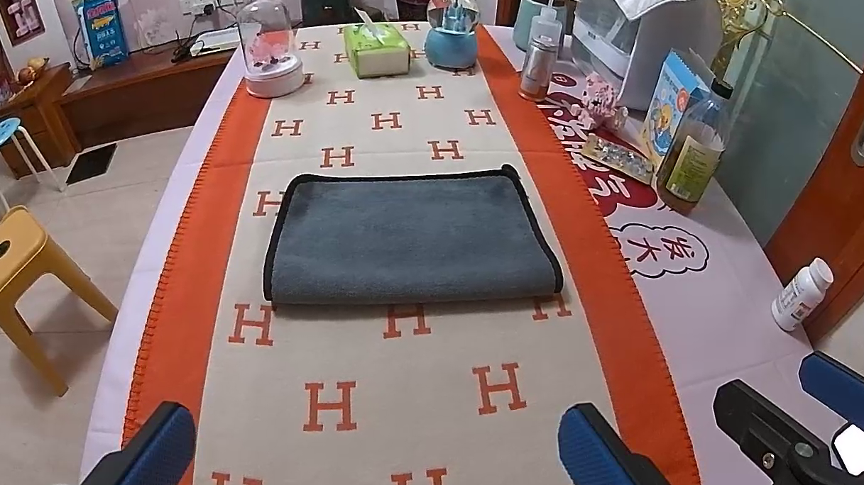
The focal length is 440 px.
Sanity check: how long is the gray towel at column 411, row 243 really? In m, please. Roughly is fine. 0.30 meters
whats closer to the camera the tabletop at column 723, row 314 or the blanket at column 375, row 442 the blanket
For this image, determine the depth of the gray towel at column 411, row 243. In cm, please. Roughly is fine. 46 centimeters
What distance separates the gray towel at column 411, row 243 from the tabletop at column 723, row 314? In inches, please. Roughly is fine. 16 inches
